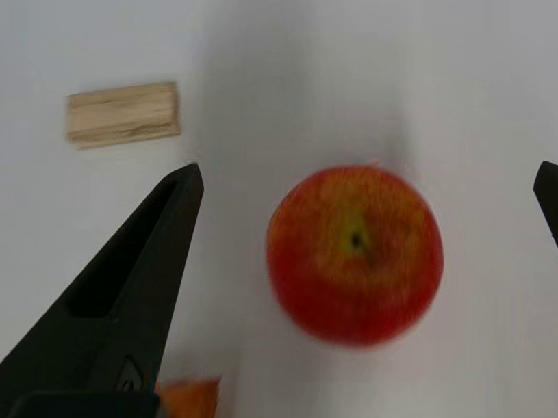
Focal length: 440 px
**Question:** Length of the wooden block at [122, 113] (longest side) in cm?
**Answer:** The maximum extent of the wooden block at [122, 113] is roughly 6.4 cm.

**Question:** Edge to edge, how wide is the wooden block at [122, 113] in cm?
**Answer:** The width of the wooden block at [122, 113] is 3.4 cm.

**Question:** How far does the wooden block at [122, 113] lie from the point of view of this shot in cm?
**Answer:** The wooden block at [122, 113] is at a depth of 25.7 cm.

